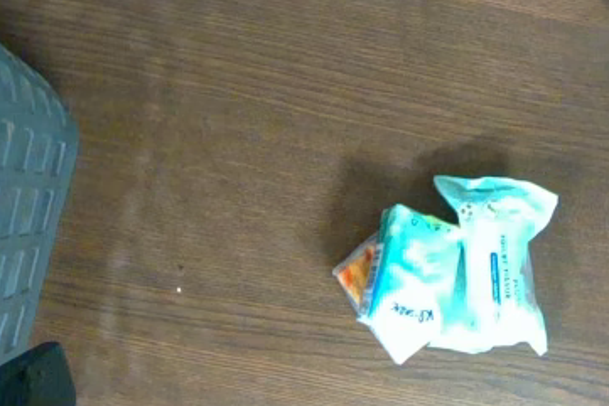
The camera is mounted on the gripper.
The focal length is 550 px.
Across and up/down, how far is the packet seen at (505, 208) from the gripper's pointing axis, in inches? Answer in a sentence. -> To line the gripper up with the packet seen at (505, 208) in its own frame, it should move 4 inches to the right and 4 inches down.
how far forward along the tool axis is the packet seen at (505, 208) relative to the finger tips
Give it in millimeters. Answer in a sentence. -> In the pointing direction, the distance still to close between the jaws and the packet seen at (505, 208) is 236 millimeters.
